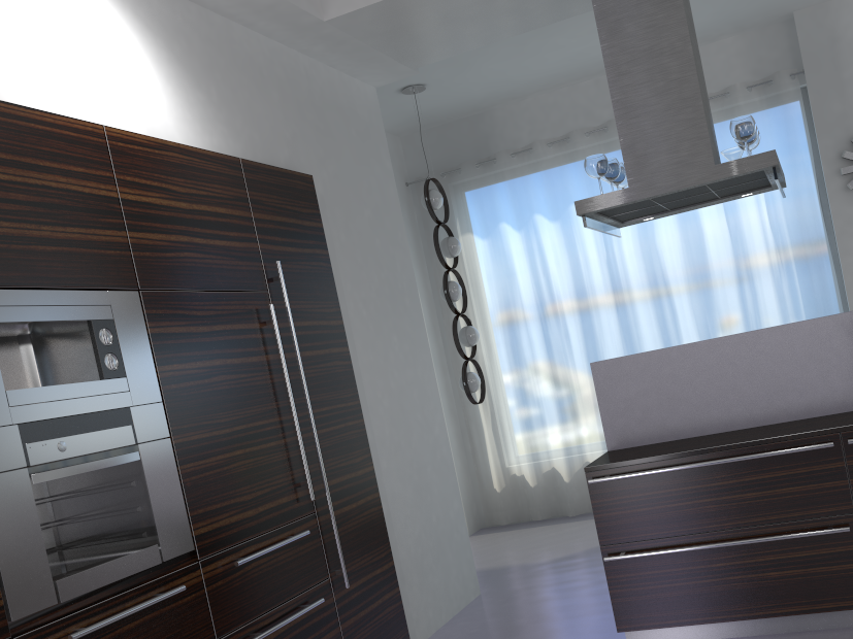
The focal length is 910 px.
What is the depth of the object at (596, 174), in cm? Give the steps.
Edges: (604, 154), (599, 193)
Actual size ≈ 20.1 cm
Apparent size = √((604 − 599)² + (193 − 154)²) = 39 px
Distance = focal length × actual size ÷ apparent size = 910 × 20.1 ÷ 39 = 469.0 cm
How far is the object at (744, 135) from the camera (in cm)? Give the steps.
Edges: (748, 115), (748, 154)
Actual size ≈ 19.1 cm
Apparent size = 154 − 115 = 39 px
Distance = focal length × actual size ÷ apparent size = 910 × 19.1 ÷ 39 = 445.7 cm
